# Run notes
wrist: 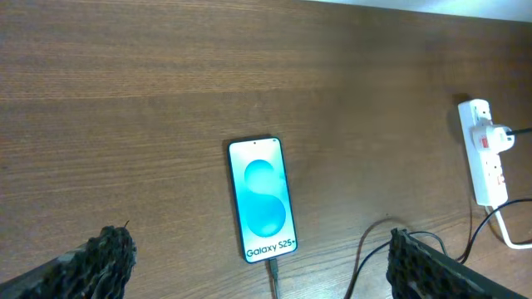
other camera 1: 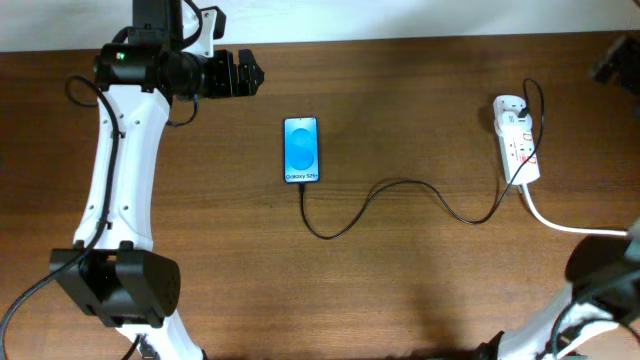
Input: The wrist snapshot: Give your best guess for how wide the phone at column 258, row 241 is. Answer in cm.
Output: approx. 7.5cm
